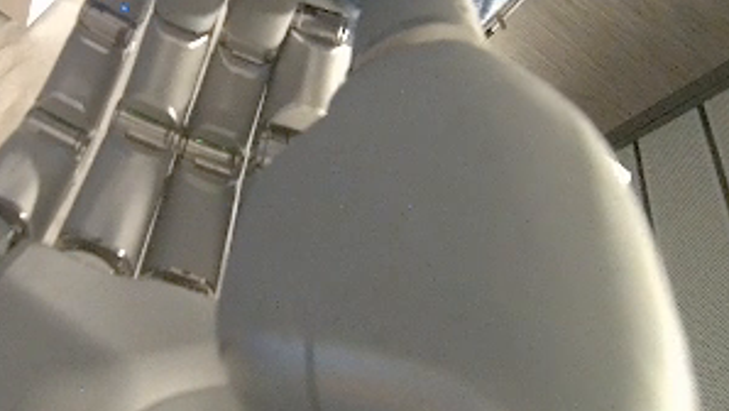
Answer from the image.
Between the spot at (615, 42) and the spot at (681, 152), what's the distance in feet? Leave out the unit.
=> 1.1
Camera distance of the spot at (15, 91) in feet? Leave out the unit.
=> 1.5
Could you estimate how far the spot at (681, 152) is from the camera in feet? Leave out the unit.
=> 6.2
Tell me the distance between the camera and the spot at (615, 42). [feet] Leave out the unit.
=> 6.0
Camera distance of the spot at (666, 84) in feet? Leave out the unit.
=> 6.3
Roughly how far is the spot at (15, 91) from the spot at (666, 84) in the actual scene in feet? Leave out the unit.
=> 6.2
